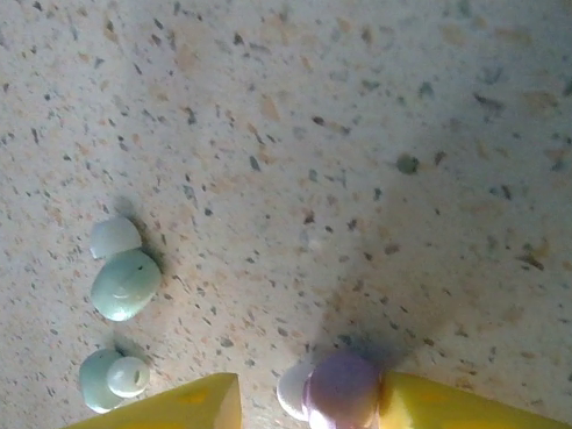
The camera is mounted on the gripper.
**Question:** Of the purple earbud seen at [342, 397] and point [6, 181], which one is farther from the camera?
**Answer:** Point [6, 181].

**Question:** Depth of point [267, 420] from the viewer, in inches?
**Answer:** 4.8 inches.

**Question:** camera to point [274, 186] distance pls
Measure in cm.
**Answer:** 9.0 centimeters.

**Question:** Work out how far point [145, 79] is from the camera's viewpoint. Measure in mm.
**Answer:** 97 millimeters.

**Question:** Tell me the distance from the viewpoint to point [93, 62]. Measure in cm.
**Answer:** 10.4 centimeters.

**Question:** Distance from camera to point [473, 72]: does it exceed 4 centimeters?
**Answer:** Yes.

